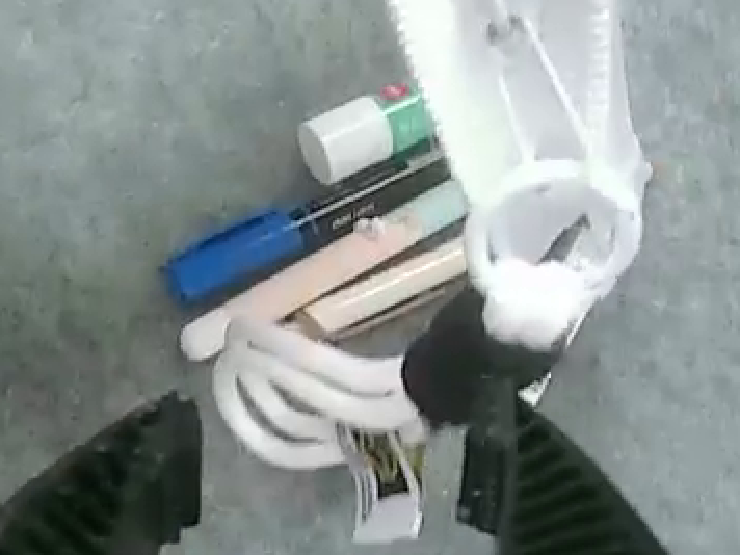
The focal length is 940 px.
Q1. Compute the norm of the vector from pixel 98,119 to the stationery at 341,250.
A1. The distance is about 7.9 centimeters.

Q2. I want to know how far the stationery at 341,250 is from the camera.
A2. Its depth is about 27.8 centimeters.

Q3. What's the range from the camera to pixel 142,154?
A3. Roughly 26.8 centimeters from the viewpoint.

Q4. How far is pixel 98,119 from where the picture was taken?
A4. Roughly 26.4 centimeters.

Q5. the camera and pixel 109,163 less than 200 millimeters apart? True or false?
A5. false

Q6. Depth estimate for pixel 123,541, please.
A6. It's roughly 10.3 centimeters from the lens.

